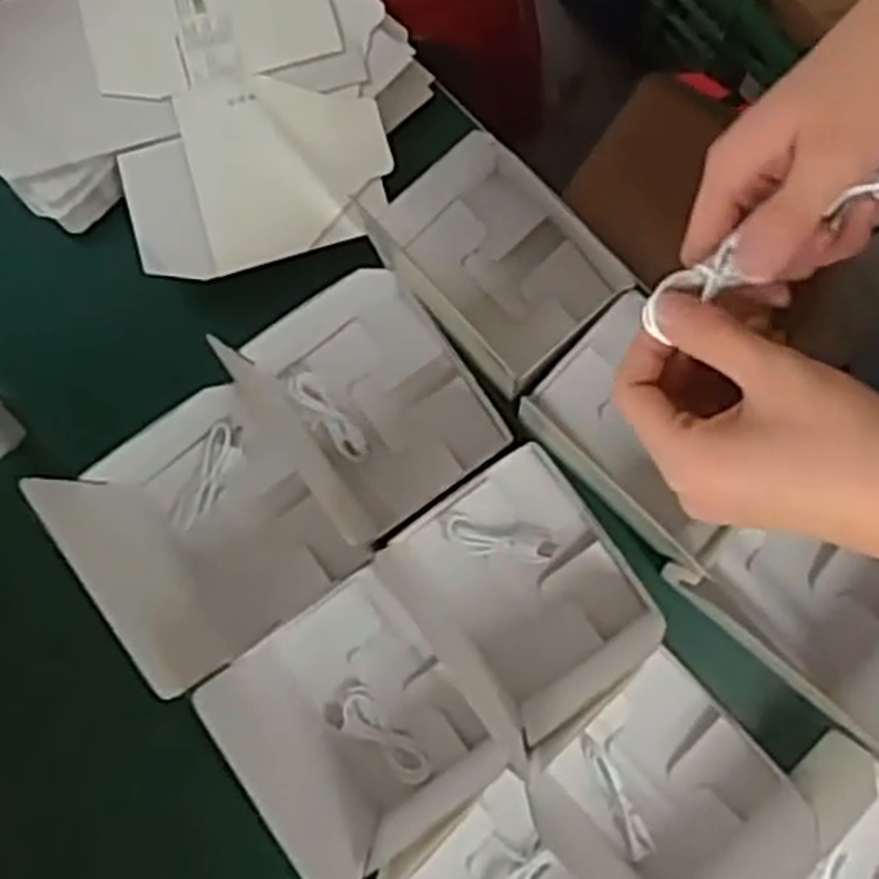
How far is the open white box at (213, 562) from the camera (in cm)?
61.7
